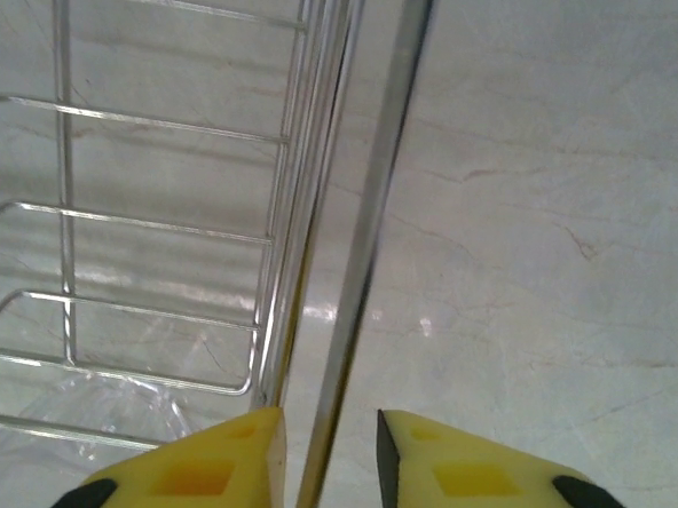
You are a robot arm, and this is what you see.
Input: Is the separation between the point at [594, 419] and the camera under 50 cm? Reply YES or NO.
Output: YES.
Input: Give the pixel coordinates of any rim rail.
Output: [365, 249]
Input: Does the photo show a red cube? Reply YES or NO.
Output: NO.
